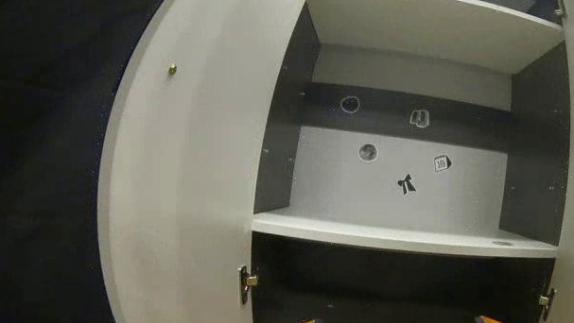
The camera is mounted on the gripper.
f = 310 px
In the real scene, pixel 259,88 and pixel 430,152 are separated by 403 millimetres, point to point.
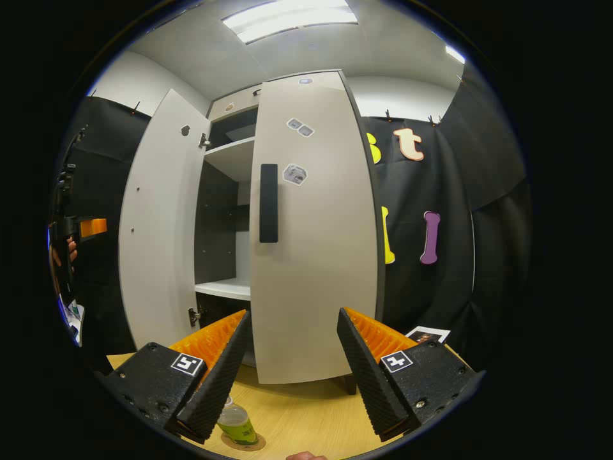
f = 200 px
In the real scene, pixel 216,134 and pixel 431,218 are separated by 998 millimetres, point to point.
